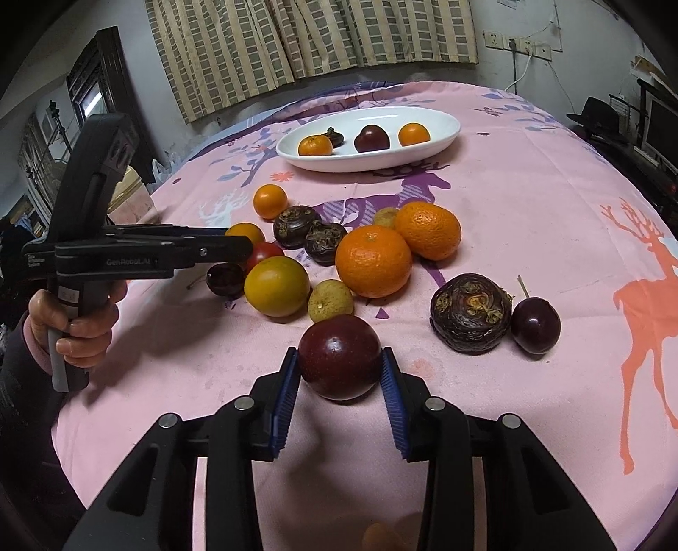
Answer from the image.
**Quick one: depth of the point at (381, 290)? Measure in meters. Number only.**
0.144

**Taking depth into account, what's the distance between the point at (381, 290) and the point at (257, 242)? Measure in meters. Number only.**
0.107

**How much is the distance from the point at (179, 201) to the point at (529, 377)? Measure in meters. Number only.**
0.510

